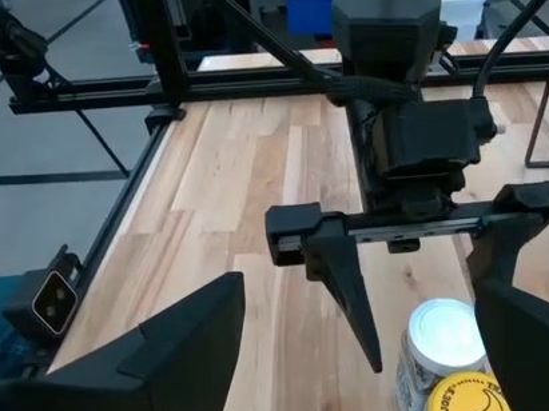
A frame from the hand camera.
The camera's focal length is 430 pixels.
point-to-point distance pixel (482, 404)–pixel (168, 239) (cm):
36.5
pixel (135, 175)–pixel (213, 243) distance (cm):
18.3
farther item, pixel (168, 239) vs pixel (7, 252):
pixel (7, 252)
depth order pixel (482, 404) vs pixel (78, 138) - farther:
pixel (78, 138)
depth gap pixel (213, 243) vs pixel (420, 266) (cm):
6.5
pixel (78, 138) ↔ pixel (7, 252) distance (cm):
81.2
